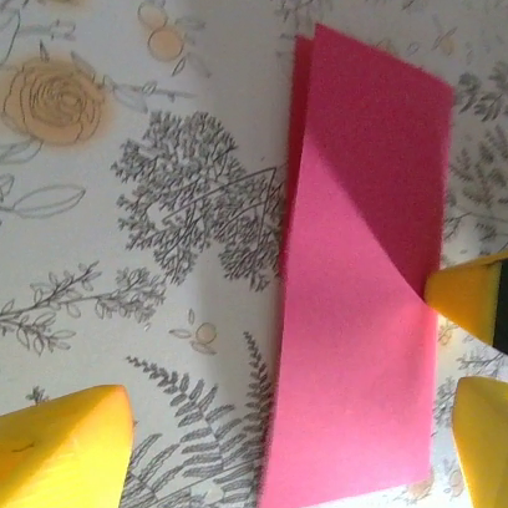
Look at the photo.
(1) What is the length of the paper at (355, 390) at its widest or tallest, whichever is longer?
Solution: Approx. 19.3 centimeters
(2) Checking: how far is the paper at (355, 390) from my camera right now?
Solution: Approx. 20.4 centimeters
